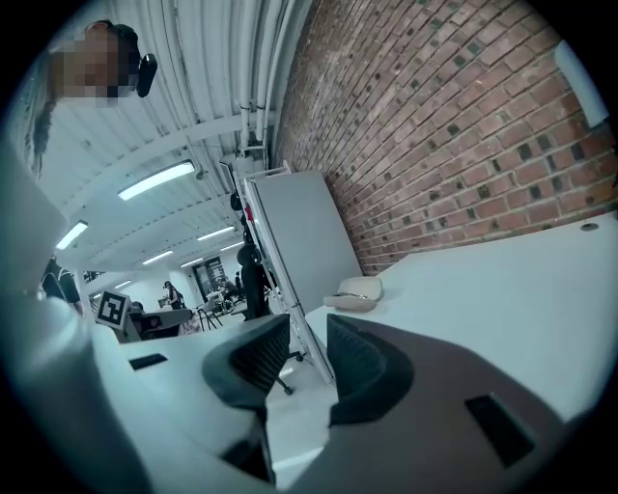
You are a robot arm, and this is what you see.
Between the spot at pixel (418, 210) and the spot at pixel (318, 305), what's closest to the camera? The spot at pixel (418, 210).
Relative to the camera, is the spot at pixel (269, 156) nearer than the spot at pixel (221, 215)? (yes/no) Yes.
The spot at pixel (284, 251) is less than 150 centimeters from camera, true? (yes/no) Yes.
